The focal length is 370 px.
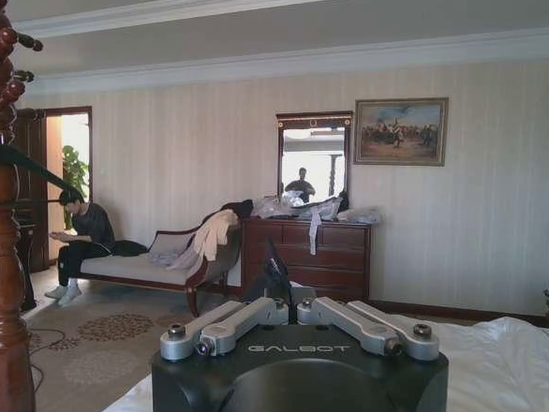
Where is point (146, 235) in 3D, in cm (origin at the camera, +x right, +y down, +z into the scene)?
(-151.7, 35.0, 431.8)

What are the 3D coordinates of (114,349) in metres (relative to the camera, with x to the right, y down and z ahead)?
(-1.150, 1.037, 2.597)

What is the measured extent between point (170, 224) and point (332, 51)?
8.312 feet

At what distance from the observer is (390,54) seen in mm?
3446

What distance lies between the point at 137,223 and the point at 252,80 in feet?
7.013

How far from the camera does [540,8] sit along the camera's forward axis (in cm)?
275.7

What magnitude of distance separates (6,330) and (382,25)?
10.593 feet

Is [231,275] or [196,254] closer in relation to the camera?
[196,254]

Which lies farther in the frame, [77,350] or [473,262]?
[473,262]

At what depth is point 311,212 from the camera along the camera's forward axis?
10.558 feet

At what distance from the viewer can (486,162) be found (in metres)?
3.265

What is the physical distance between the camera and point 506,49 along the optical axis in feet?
10.413

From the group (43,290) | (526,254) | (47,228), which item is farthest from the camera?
(47,228)

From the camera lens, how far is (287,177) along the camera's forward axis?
12.225 ft

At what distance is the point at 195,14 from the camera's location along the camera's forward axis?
289.0 cm

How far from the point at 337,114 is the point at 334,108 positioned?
0.389 ft

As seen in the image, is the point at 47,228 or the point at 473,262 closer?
the point at 473,262

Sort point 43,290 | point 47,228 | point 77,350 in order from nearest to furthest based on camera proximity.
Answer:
point 77,350 → point 43,290 → point 47,228

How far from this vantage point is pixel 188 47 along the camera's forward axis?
3.559m

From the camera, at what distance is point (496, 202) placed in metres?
3.260

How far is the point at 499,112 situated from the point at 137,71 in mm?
3789

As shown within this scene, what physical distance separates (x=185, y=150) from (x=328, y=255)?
2.019 m

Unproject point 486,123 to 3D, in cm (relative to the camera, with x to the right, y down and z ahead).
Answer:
(187.3, -73.3, 324.9)
